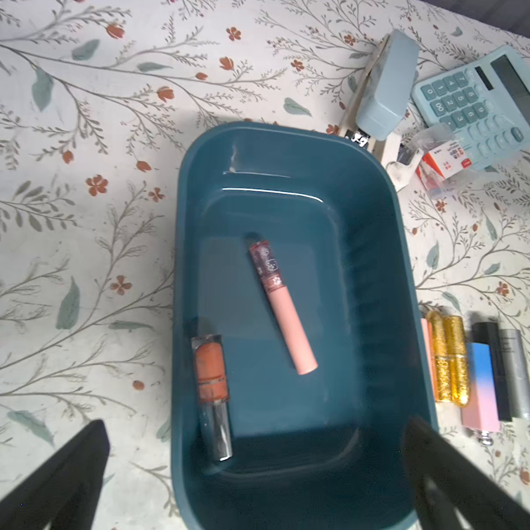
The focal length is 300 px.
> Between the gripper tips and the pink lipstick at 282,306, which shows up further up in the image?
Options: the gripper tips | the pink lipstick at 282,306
the pink lipstick at 282,306
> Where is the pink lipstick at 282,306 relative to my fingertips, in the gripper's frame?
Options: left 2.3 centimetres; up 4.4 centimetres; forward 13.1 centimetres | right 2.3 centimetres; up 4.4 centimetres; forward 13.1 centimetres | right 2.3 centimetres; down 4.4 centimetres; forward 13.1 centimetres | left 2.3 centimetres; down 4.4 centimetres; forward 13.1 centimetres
right 2.3 centimetres; down 4.4 centimetres; forward 13.1 centimetres
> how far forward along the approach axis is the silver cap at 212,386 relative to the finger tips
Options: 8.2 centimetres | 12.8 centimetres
8.2 centimetres
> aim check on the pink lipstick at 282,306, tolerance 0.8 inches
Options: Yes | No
No
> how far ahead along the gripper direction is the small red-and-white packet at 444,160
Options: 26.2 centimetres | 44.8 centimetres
26.2 centimetres
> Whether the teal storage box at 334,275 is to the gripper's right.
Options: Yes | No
Yes
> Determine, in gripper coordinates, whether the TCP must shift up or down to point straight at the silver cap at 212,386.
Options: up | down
down
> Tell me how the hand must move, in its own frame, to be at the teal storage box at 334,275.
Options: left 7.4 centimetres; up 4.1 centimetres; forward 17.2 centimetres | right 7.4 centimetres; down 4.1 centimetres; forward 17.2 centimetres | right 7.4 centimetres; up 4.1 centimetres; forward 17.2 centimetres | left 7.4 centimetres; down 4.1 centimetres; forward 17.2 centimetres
right 7.4 centimetres; down 4.1 centimetres; forward 17.2 centimetres
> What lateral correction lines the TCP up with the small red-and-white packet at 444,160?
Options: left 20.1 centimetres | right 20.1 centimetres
right 20.1 centimetres
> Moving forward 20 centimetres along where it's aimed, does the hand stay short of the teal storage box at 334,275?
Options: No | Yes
No
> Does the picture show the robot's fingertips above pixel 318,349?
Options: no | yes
no
